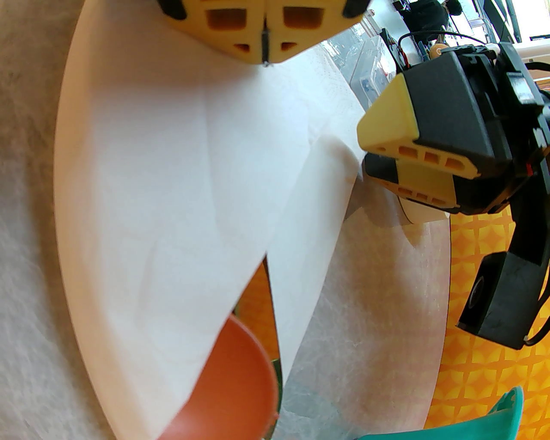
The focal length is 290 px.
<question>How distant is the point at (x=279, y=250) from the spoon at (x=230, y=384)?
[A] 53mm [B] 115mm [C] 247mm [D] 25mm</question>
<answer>[A] 53mm</answer>
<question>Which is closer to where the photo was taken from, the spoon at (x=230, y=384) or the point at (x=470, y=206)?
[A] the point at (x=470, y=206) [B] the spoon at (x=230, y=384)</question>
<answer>[B] the spoon at (x=230, y=384)</answer>
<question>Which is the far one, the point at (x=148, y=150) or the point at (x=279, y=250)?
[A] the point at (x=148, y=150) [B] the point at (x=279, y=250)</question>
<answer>[B] the point at (x=279, y=250)</answer>
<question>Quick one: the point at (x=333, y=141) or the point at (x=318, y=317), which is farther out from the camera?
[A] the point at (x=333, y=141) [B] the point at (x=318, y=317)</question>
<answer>[A] the point at (x=333, y=141)</answer>
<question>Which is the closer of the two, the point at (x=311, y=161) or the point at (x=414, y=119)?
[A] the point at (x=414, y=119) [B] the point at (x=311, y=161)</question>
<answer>[A] the point at (x=414, y=119)</answer>
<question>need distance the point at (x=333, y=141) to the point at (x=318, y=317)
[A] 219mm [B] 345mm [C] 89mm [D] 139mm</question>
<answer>[C] 89mm</answer>
